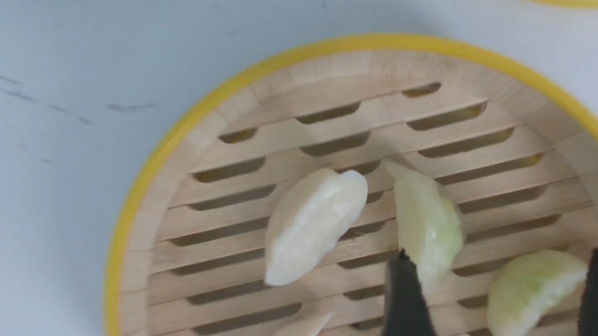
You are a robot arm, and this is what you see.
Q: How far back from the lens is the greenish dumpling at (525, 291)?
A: Approx. 8.4 inches
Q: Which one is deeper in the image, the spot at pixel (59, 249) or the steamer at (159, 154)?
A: The spot at pixel (59, 249)
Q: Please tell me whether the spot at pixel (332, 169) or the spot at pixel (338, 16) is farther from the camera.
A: The spot at pixel (338, 16)
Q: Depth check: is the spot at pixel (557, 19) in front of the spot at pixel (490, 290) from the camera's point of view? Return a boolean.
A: False
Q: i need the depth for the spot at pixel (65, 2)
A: Approx. 12.3 inches
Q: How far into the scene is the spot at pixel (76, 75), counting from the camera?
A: Approx. 12.1 inches
